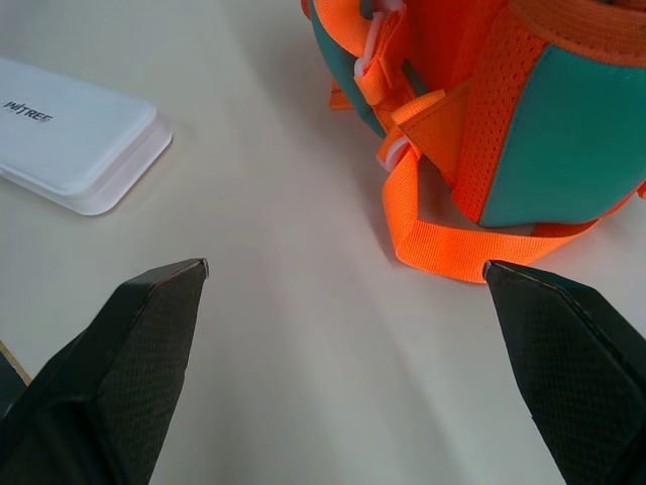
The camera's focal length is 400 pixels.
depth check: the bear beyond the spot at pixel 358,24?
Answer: I don't see any bear in this image.
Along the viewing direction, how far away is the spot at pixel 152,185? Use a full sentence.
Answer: In camera coordinates, the spot at pixel 152,185 has a depth of 23.5 cm.
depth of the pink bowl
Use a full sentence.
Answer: No pink bowl in view, so I can't say.
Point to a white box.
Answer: 75,136
